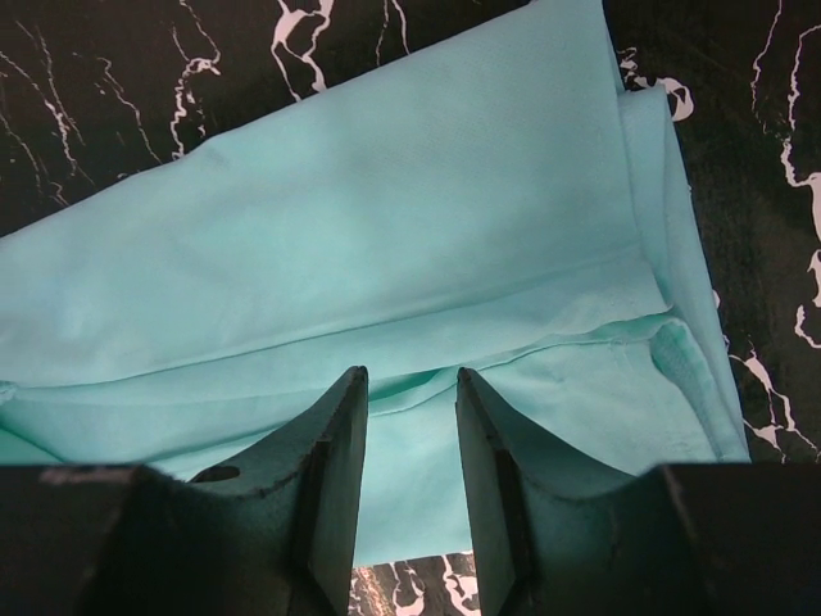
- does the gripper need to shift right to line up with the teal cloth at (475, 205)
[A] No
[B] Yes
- [B] Yes
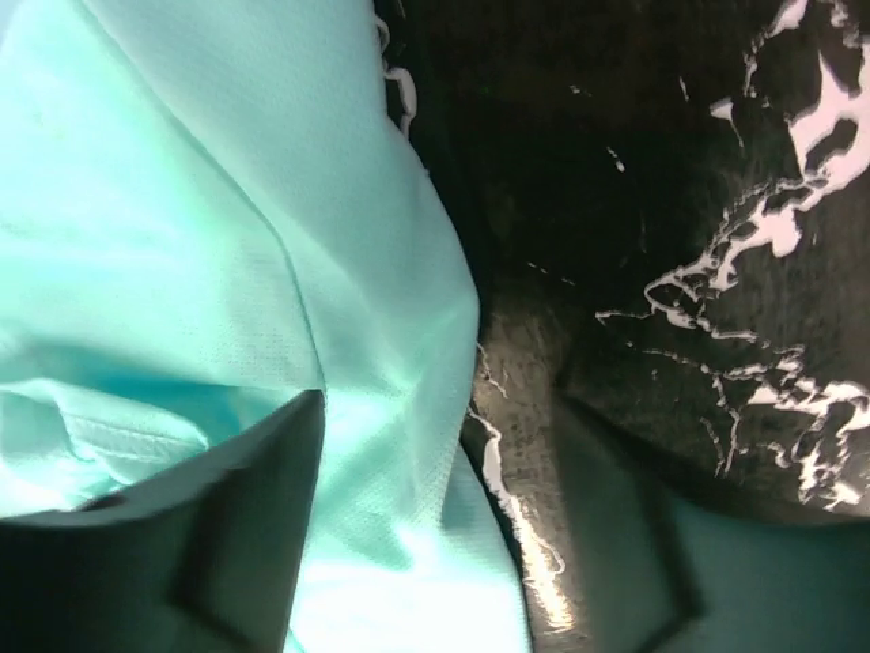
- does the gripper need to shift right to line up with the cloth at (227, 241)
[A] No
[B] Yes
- [A] No
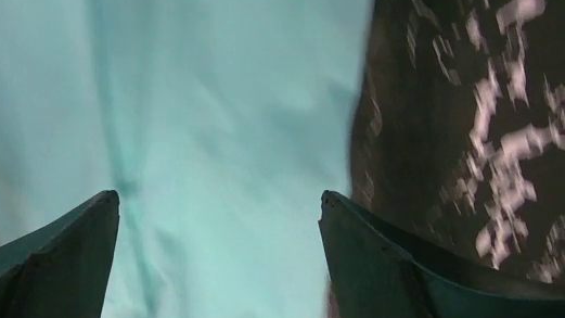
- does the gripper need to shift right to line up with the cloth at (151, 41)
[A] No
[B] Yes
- [A] No
